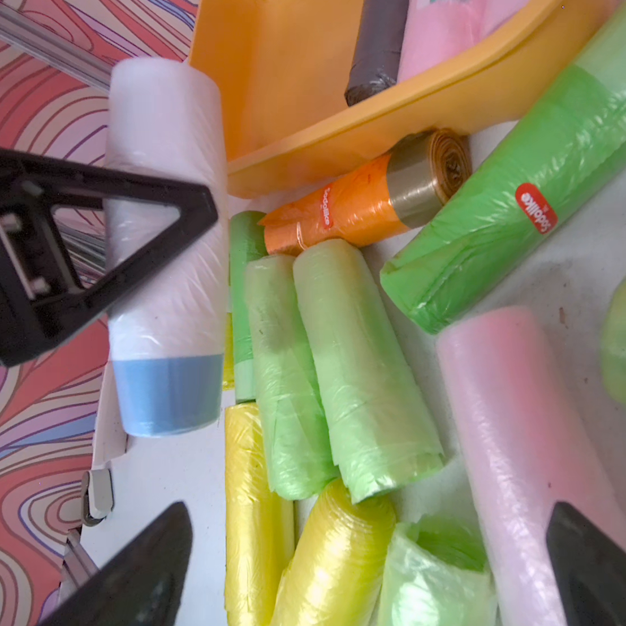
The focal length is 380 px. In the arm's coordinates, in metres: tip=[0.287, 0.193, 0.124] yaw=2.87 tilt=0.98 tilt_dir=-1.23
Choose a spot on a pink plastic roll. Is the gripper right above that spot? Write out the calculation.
Pink plastic roll: at (528, 452)
Spot straight below the gripper: (490, 490)
Error right in the image ≈ 0.016 m
Error up in the image ≈ 0.014 m
Image right, in the arm's axes = (cos(yaw), sin(yaw)) = (cos(2.87), sin(2.87)) = (-0.963, 0.268)
Image up, in the arm's axes = (-sin(yaw), cos(yaw)) = (-0.268, -0.963)
Move = error right · image right + error up · image up = 0.016 · (-0.963, 0.268) + 0.014 · (-0.268, -0.963) = (-0.019, -0.009) m
Goal = tip + move = (0.287, 0.193) + (-0.019, -0.009) = (0.268, 0.184) m
Length of the move = √((-0.019)² + (-0.009)²) = 0.021 m
Lined up (within 0.02 m)? 0.021 ≥ 0.02, so no
